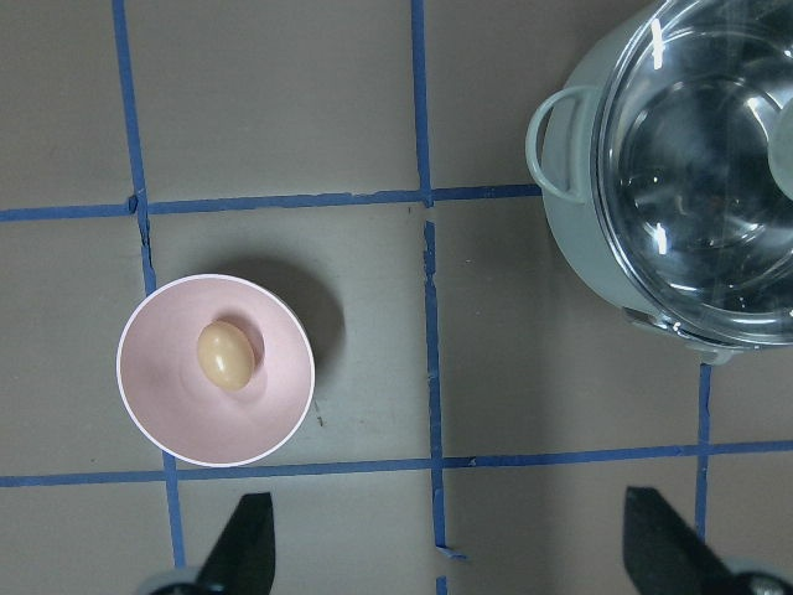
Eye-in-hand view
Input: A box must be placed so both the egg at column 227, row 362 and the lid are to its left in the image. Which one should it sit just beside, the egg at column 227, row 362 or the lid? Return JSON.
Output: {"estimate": "the lid"}
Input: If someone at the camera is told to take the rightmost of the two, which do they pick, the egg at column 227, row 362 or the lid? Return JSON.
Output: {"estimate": "the lid"}
